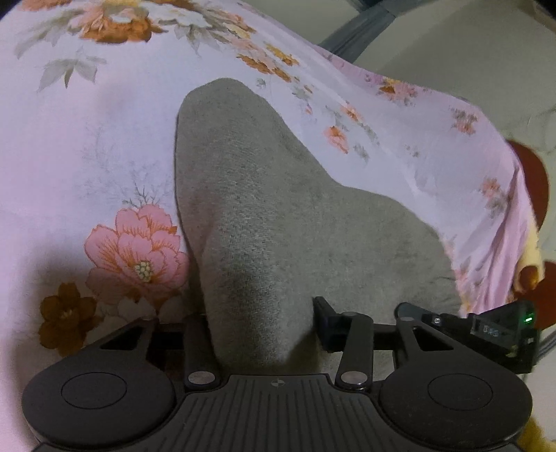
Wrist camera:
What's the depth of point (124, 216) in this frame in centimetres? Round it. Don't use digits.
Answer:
twelve centimetres
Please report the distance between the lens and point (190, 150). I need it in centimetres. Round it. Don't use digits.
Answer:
fourteen centimetres
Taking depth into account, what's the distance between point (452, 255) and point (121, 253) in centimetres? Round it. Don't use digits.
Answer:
sixty-nine centimetres
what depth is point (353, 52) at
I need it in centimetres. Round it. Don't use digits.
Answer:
one hundred forty-six centimetres
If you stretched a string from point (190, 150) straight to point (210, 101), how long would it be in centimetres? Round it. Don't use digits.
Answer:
five centimetres
